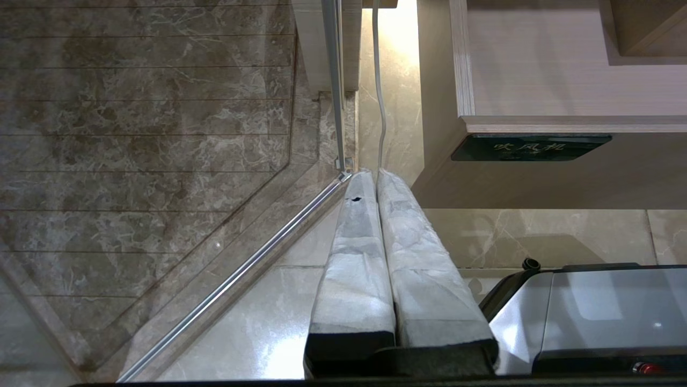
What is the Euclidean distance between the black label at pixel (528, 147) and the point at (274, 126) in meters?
0.52
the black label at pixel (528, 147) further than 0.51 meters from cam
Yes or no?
No.
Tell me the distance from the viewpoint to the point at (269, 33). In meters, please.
0.73
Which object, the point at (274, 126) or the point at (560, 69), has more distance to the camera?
point at (274, 126)
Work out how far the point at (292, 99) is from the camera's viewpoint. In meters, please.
0.70
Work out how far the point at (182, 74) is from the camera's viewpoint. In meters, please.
0.71
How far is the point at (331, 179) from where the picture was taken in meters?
0.64
